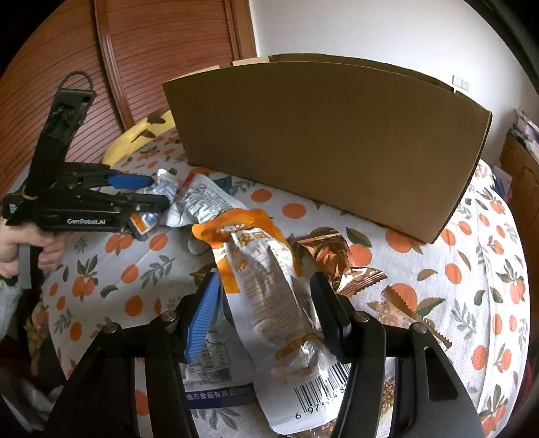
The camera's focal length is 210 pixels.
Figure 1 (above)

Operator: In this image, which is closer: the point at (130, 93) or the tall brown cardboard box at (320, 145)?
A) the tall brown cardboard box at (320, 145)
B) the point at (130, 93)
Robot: A
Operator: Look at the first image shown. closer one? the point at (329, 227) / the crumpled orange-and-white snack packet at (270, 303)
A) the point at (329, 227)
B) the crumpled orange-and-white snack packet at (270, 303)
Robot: B
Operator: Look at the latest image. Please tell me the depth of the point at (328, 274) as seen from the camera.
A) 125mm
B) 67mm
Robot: A
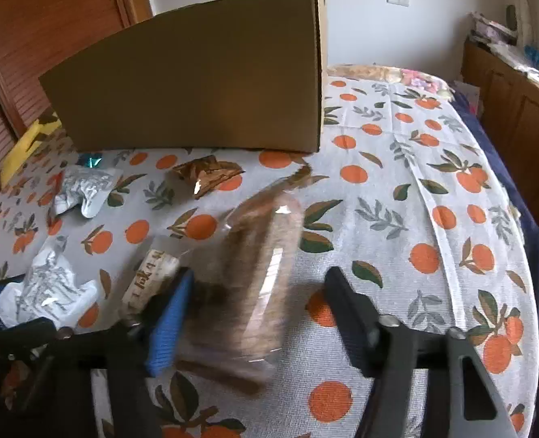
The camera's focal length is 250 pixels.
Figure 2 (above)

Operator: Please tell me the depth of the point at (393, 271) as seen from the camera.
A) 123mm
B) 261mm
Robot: A
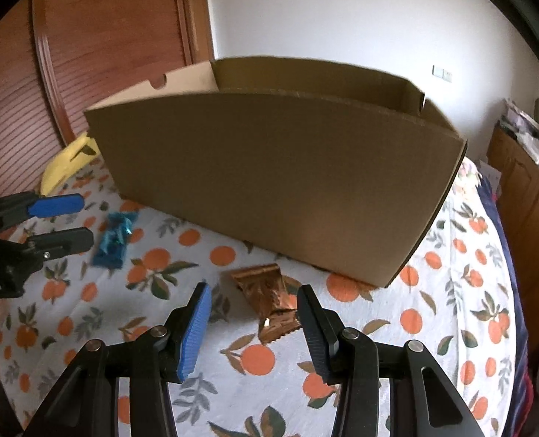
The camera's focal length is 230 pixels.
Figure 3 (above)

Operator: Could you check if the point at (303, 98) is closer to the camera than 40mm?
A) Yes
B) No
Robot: B
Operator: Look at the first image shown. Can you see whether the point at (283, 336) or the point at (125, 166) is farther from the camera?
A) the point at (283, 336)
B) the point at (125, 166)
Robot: B
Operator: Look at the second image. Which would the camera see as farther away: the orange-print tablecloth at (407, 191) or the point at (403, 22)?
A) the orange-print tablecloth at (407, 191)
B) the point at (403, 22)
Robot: B
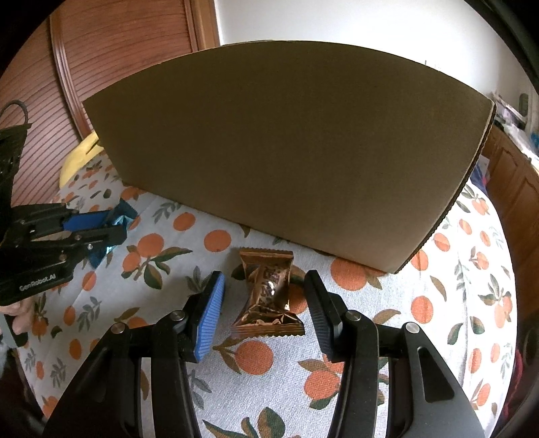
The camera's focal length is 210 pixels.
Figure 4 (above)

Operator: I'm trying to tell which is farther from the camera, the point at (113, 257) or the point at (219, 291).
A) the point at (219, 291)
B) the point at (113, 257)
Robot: B
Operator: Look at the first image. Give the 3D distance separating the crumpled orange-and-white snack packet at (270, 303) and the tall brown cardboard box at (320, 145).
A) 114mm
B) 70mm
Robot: A
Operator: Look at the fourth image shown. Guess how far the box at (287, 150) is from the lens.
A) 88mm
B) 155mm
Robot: A
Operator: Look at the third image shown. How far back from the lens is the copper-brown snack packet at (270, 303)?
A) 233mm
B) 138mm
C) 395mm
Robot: B
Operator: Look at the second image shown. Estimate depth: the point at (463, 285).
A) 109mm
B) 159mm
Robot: A
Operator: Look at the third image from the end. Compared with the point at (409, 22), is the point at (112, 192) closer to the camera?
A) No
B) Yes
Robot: B
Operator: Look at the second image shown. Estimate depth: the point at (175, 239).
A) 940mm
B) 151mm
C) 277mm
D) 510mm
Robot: B
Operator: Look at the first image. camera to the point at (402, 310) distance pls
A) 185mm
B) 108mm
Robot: B
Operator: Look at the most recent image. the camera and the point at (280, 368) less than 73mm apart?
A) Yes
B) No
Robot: B
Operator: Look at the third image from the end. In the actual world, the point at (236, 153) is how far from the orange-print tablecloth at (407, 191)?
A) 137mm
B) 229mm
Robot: A
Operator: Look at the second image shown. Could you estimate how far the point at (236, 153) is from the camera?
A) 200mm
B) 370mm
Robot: A
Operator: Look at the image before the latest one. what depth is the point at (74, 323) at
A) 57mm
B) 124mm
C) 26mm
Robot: B
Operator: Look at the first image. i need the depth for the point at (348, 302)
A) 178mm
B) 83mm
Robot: B
